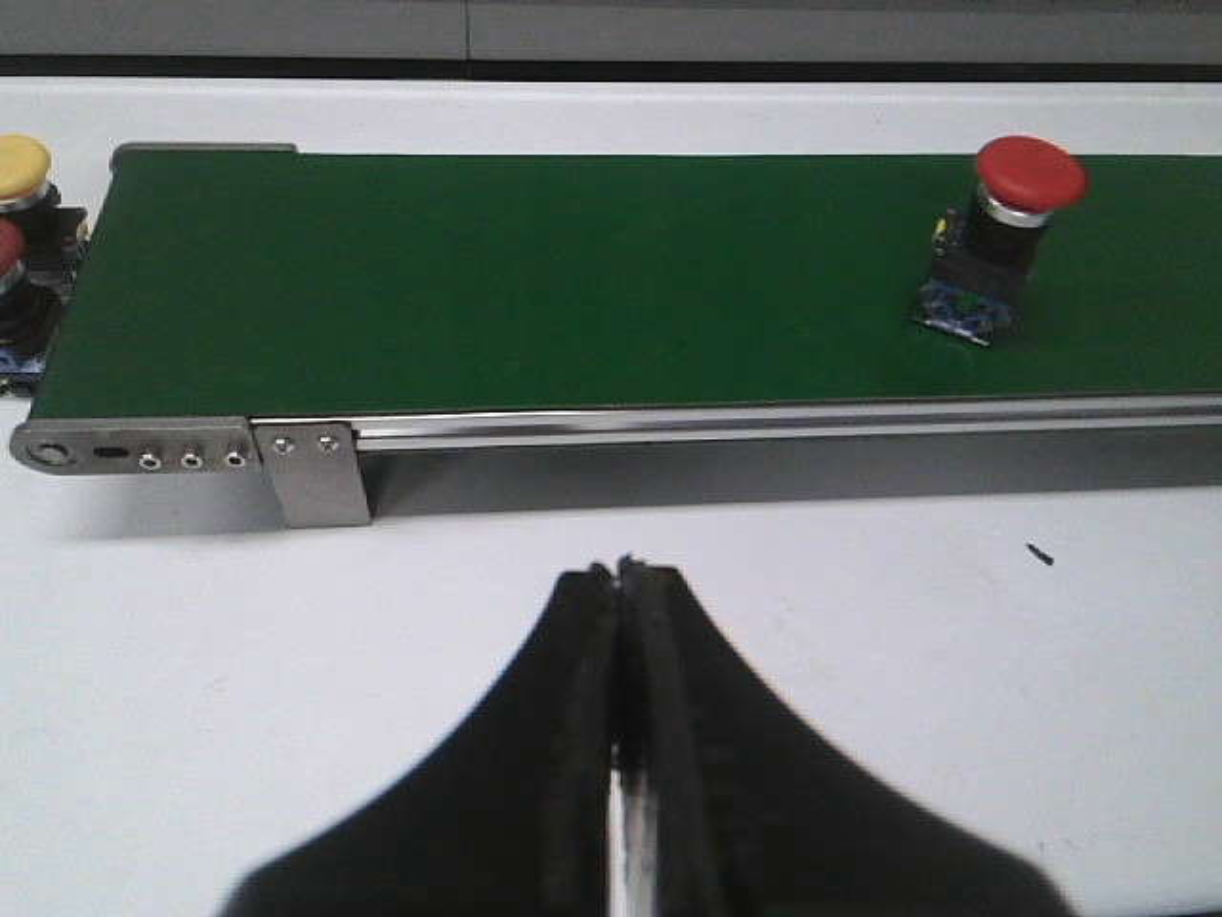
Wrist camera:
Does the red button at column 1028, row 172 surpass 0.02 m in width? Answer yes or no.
yes
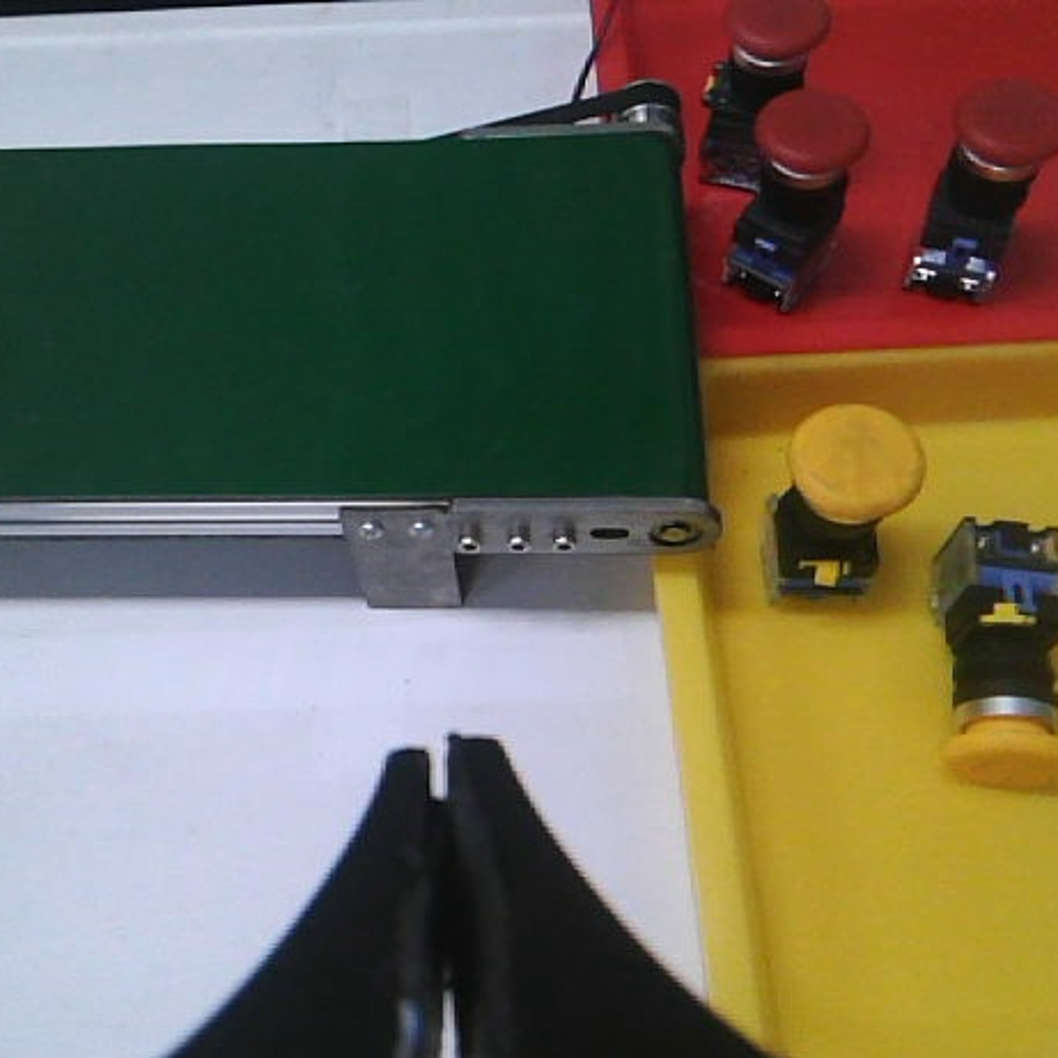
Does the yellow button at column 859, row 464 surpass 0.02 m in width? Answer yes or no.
yes
